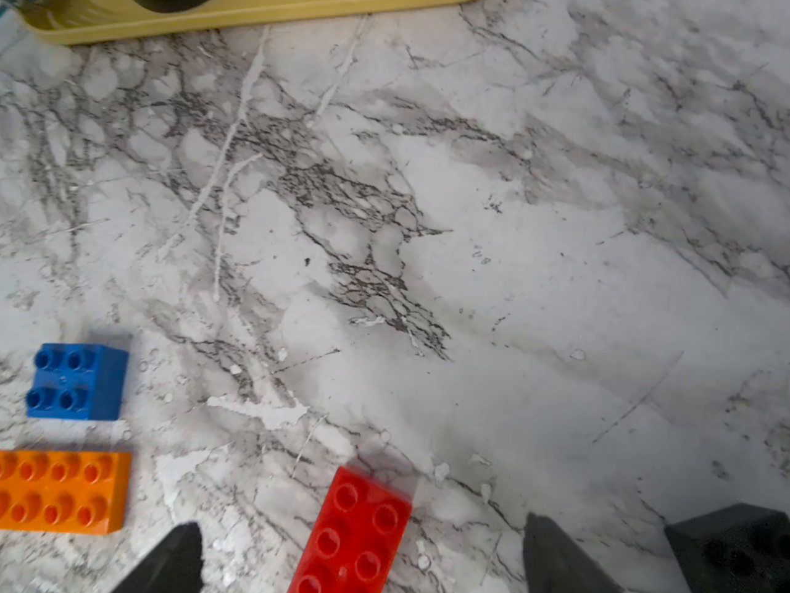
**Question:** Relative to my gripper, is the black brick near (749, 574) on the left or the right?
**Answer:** right

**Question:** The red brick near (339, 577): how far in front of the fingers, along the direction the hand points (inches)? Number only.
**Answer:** 1.4

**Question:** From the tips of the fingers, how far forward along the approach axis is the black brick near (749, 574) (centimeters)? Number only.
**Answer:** 2.5

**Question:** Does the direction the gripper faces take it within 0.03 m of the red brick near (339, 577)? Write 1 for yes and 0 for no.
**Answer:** 0

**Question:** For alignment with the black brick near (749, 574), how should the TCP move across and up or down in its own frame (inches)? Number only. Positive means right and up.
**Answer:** (5.1, -1.8)

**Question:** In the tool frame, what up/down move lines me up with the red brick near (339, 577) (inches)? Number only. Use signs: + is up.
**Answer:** -2.5

